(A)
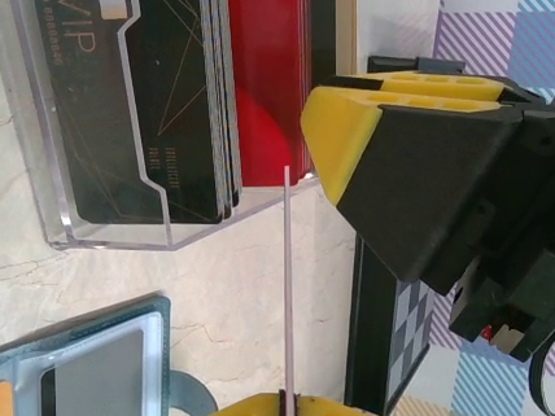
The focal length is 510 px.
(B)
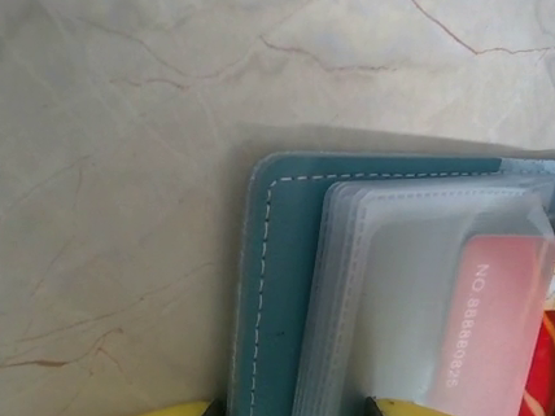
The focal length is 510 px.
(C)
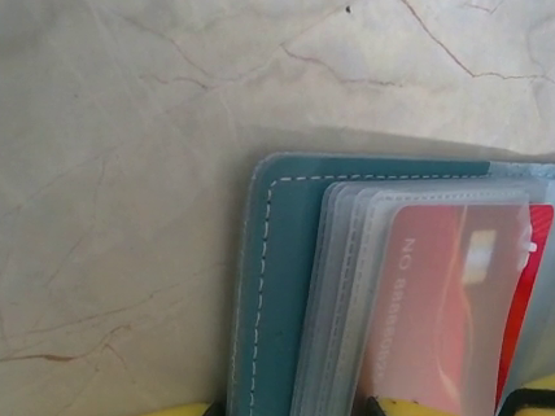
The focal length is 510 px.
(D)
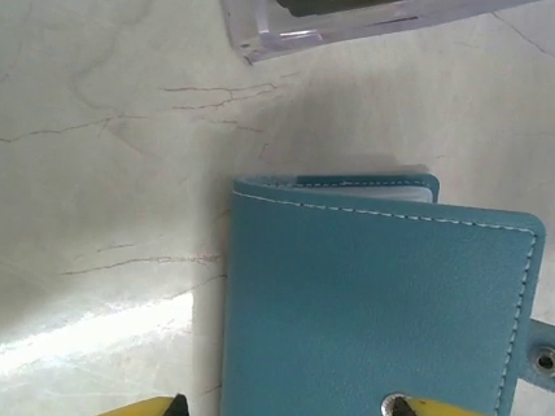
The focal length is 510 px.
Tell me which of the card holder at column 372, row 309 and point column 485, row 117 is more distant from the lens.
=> Point column 485, row 117 is further away.
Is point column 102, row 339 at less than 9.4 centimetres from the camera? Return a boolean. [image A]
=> False
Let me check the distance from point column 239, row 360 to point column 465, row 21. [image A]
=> approx 52.9 centimetres
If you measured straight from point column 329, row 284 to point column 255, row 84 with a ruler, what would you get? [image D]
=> roughly 5.6 centimetres
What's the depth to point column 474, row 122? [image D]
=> Maybe 18.9 centimetres.
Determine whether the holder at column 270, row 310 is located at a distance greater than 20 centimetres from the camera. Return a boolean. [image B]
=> False
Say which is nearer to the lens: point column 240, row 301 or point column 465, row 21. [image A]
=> That's point column 240, row 301.
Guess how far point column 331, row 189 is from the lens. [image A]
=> I'd estimate 16.2 centimetres.
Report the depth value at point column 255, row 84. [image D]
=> About 13.6 centimetres.
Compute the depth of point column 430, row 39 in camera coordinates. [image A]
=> Maybe 58.1 centimetres.
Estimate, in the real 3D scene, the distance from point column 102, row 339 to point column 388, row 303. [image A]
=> 32.1 centimetres or so.
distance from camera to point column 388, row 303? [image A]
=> It's 47.6 centimetres away.
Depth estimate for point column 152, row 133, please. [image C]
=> 7.0 centimetres, roughly.
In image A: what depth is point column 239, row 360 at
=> Point column 239, row 360 sits about 32.6 centimetres away.
